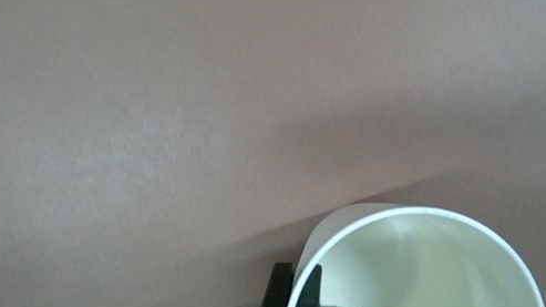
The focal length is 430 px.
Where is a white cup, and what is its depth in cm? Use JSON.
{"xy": [428, 269], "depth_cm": 19.2}
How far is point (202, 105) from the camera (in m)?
0.20
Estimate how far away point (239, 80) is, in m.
0.20
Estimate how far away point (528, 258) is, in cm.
20.9
